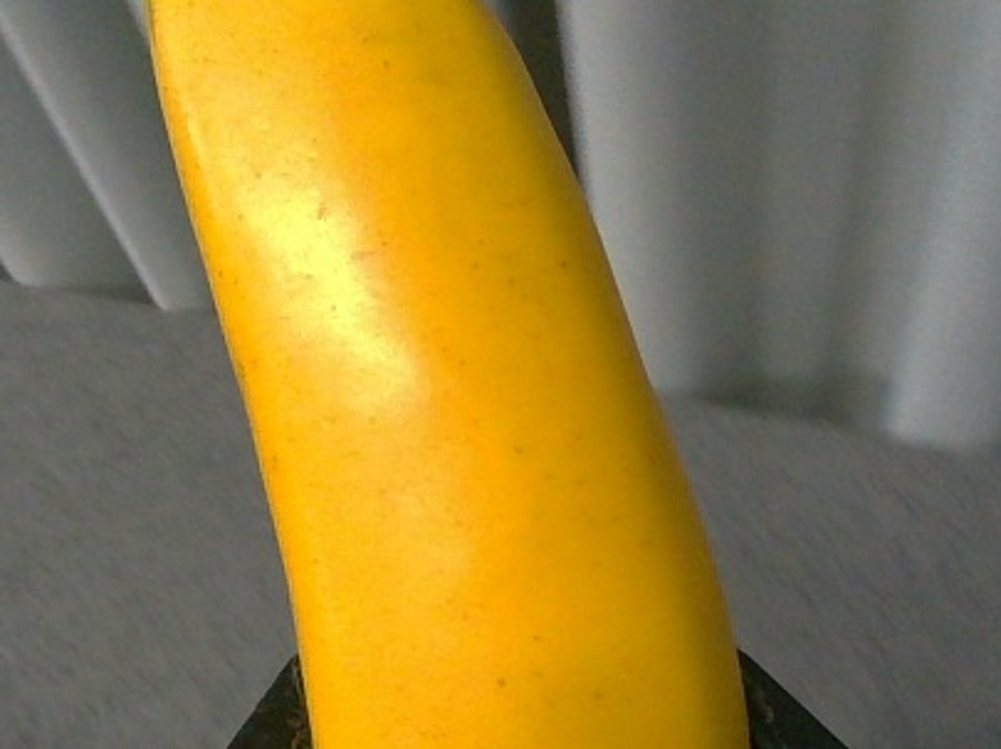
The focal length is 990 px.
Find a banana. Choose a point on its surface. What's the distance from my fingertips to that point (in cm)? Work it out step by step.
Where the fingertips would meet: pixel (473, 673), depth ≈ 10.0 cm
Banana: pixel (448, 490), depth ≈ 7.1 cm
Forward = object depth − fingertip depth = 7.1 − 10.0 = -2.9 cm
Right of the fingertips ≈ -0.4 cm
Down from the fingertips ≈ -2.0 cm
Distance = √(forward² + right² + down²) = √((-2.9)² + (-0.4)² + (-2.0)²) = 3.5 cm
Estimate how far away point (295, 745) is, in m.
0.08
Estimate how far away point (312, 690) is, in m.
0.08
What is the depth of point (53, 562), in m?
0.43
